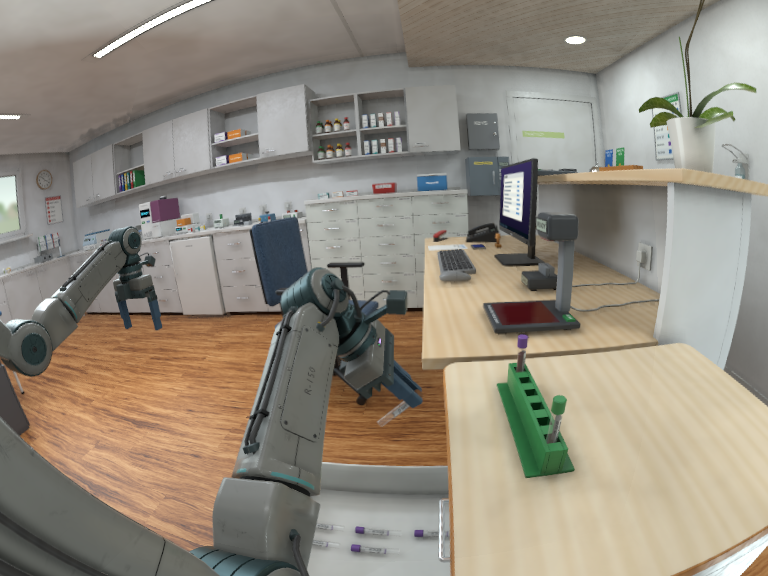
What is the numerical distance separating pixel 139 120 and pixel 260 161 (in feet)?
6.95

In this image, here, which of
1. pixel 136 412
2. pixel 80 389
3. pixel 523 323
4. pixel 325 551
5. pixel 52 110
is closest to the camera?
pixel 325 551

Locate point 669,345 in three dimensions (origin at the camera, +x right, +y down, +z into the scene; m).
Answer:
(0.616, 0.124, 0.568)

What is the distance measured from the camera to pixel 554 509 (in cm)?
28.7

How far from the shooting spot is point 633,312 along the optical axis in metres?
0.77

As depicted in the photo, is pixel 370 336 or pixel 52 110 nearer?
pixel 370 336

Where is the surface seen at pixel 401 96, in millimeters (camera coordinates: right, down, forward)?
(171, -1875, 3057)

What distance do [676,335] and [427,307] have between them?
2.162 feet

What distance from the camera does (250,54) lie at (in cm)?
253.2

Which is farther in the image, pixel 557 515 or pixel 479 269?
pixel 479 269

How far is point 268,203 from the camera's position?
352.7 centimetres

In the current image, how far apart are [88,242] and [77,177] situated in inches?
39.77

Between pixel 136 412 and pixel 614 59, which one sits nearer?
pixel 136 412

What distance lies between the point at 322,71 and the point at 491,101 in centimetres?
173.8

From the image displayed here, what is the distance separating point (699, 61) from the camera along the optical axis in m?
1.25

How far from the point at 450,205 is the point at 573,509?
8.768 feet

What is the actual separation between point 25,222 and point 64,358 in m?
2.52

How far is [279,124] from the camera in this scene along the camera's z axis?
295.5 centimetres

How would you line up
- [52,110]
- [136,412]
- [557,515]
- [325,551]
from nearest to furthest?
1. [557,515]
2. [325,551]
3. [136,412]
4. [52,110]

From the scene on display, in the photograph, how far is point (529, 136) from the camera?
9.936 ft

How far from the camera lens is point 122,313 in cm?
71.4

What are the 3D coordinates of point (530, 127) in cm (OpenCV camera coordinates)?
(145.6, -159.5, 300.1)

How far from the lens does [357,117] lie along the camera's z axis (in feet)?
9.65
